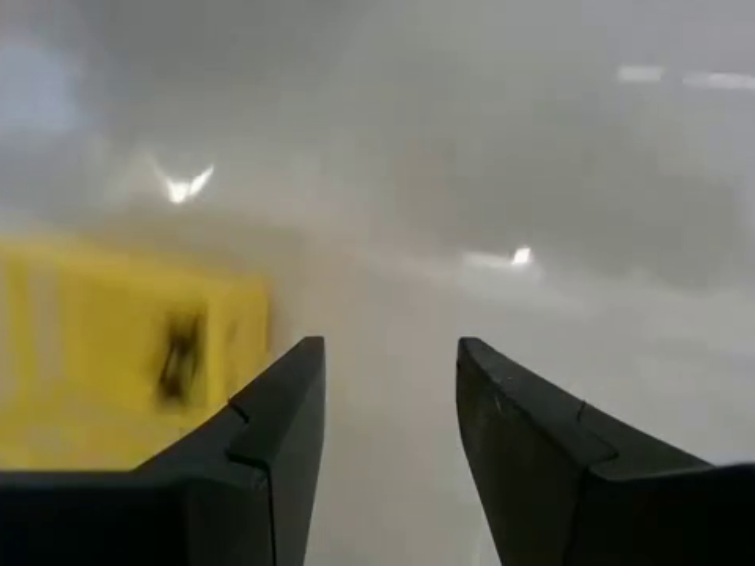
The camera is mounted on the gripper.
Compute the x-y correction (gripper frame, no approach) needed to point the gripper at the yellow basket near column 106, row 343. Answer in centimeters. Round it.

14 centimetres to the left / 7 centimetres down.

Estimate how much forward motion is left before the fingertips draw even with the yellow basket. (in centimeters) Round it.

Approximately 14 centimetres.

